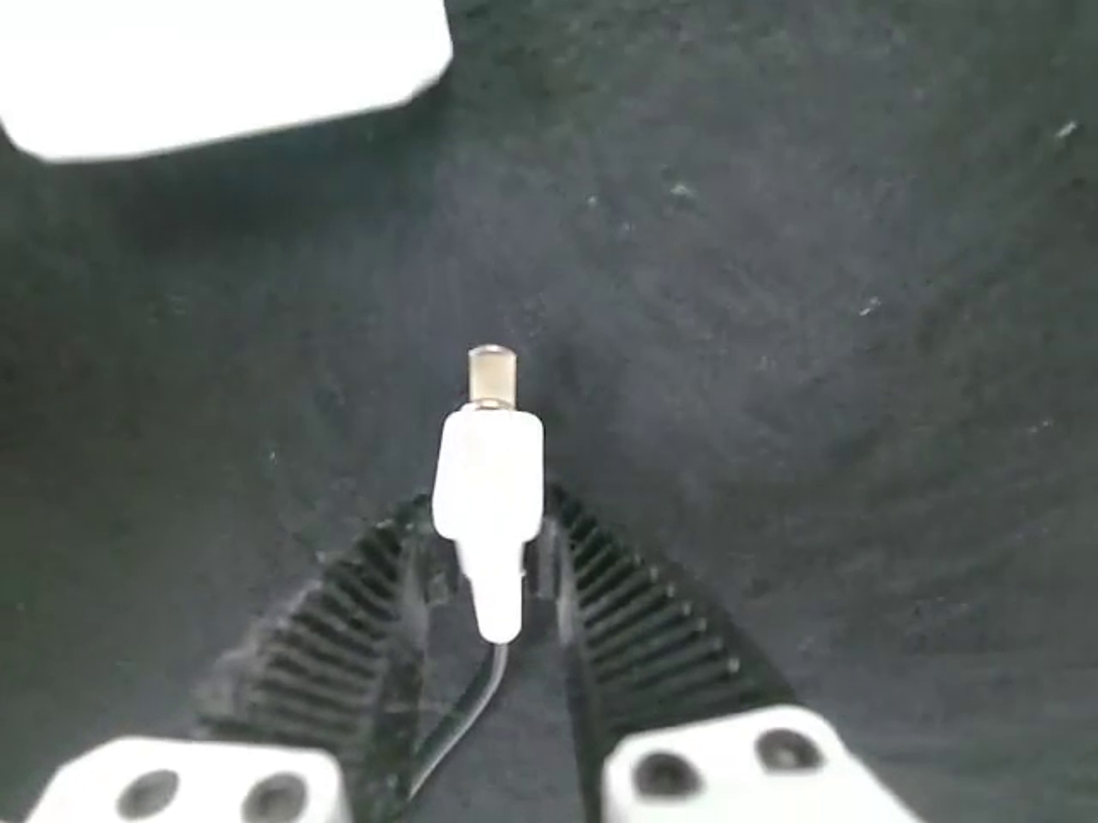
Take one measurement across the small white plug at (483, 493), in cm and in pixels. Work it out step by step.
True size ≈ 1.7 cm
Endpoints: (433, 489), (542, 498)
Apparent size = √((542 − 433)² + (498 − 489)²) = 109 px
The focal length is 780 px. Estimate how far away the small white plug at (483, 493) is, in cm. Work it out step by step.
Depth = focal length × true size / apparent size = 780 × 1.7 / 109 = 12.2 cm
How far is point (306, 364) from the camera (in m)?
0.129
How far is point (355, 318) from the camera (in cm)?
12.6
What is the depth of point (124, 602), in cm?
15.1
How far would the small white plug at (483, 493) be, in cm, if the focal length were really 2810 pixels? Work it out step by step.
Depth = focal length × true size / apparent size = 2810 × 1.7 / 109 = 43.8 cm
